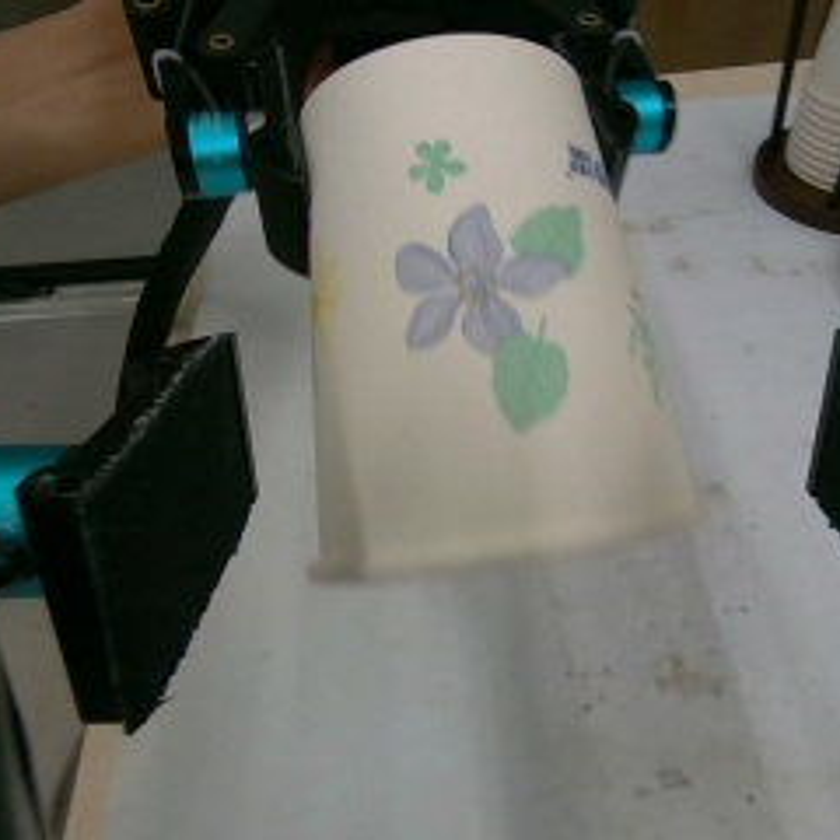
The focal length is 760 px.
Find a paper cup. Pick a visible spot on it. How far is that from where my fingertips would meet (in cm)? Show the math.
Where the fingertips would meet: at (531, 463), depth ≈ 11.2 cm
Paper cup: at (502, 456), depth ≈ 10.5 cm
Forward = object depth - fingertip depth = 10.5 - 11.2 = -0.7 cm
Right of the fingertips ≈ -0.5 cm
Down from the fingertips ≈ -0.1 cm
Total distance = √(forward² + right² + down²) = √((-0.7)² + (-0.5)² + (-0.1)²) = 0.9 cm
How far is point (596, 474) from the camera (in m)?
0.105
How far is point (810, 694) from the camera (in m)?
0.228
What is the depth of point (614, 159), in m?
0.151
